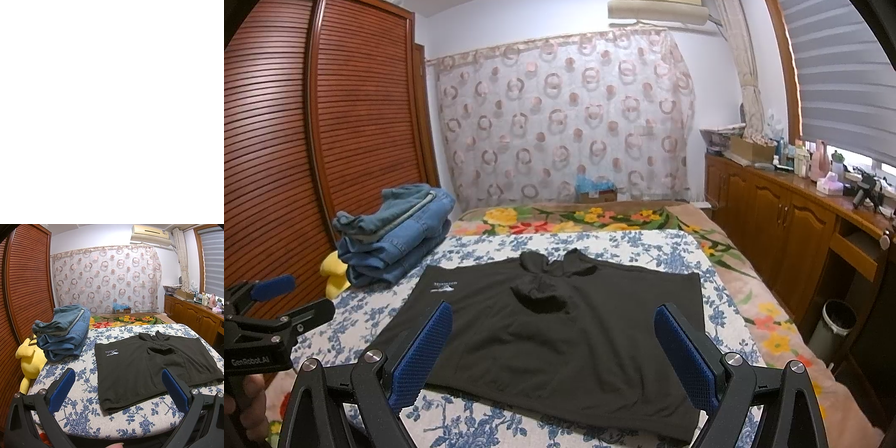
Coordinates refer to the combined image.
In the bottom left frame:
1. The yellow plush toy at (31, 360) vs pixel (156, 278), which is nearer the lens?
The yellow plush toy at (31, 360), it seems.
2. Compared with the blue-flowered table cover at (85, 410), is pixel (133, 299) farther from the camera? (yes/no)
Yes
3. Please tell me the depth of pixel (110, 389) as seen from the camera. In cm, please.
Around 21.6 cm.
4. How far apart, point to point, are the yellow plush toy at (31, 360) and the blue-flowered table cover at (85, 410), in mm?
Straight line: 339 mm.
